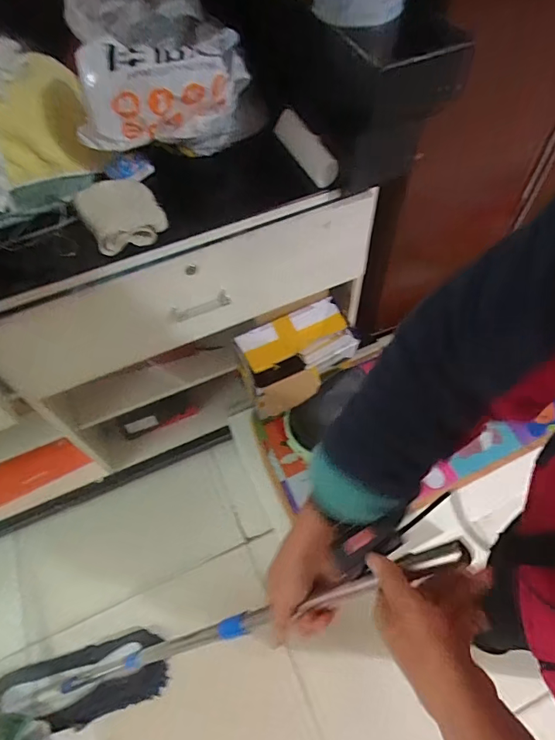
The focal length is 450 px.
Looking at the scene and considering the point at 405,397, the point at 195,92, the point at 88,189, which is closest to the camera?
the point at 405,397

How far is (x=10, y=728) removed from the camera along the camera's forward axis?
0.727 m

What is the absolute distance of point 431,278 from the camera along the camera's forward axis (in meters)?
1.446

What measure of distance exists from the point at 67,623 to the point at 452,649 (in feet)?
3.873

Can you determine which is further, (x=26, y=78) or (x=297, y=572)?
(x=26, y=78)

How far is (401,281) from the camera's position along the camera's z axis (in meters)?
1.411

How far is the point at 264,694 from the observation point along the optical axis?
1071mm

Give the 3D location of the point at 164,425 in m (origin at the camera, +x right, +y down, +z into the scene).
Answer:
(-0.319, 0.158, 1.258)

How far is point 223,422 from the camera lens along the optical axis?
1.260 m

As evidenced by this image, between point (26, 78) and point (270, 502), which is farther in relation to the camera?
point (270, 502)

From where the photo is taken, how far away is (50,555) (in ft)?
3.934

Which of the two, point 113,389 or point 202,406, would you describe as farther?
point 202,406

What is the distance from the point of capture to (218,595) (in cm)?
120.3

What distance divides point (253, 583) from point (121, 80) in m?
1.140

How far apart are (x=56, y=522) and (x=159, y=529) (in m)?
0.276

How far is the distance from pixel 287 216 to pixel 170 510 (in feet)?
2.981

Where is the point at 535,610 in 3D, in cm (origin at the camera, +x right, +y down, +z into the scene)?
(24.4, 22.8, 42.3)

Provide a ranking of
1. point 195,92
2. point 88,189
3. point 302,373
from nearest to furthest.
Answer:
point 195,92 < point 88,189 < point 302,373

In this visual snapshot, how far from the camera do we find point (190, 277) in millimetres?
762

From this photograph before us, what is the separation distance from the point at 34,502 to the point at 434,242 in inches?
52.77

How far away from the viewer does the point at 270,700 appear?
1.066m

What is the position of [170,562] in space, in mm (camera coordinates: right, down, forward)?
(-300, 536, 1245)

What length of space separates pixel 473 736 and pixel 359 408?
0.236 meters
